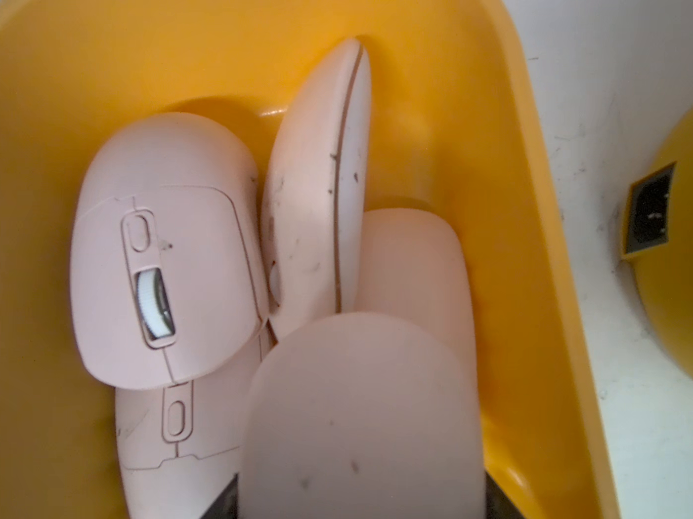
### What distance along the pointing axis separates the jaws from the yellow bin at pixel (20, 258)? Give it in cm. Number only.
3.1

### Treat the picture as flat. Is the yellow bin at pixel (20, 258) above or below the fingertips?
above

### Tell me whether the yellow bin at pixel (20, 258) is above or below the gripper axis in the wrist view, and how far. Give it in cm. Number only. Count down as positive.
-5.2

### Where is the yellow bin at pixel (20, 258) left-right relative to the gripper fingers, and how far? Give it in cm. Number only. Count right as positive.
-10.5

